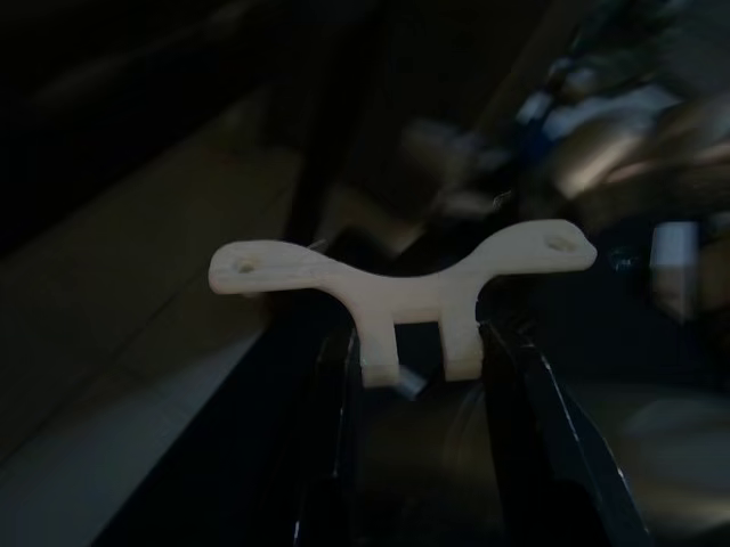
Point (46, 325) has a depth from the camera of 846 millimetres.
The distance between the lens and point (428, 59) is 915 millimetres.
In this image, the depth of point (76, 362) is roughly 832 millimetres.
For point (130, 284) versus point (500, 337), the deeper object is point (130, 284).
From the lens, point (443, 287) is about 117 millimetres away.
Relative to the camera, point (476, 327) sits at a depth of 109 millimetres.
